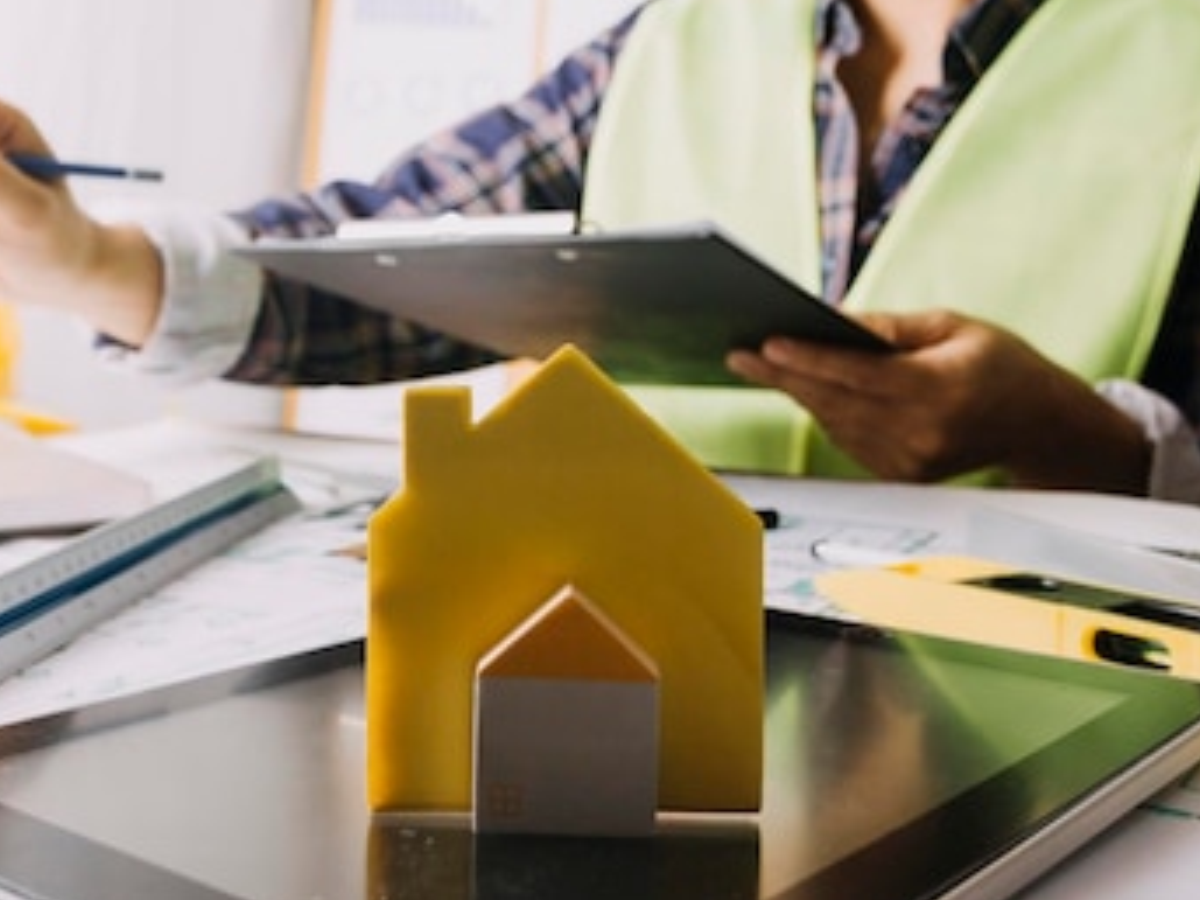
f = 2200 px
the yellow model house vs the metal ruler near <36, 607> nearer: the yellow model house
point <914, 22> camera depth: 125 centimeters
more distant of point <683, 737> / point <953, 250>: point <953, 250>
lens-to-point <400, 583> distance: 45 centimeters
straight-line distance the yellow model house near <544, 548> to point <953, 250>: 76 centimeters
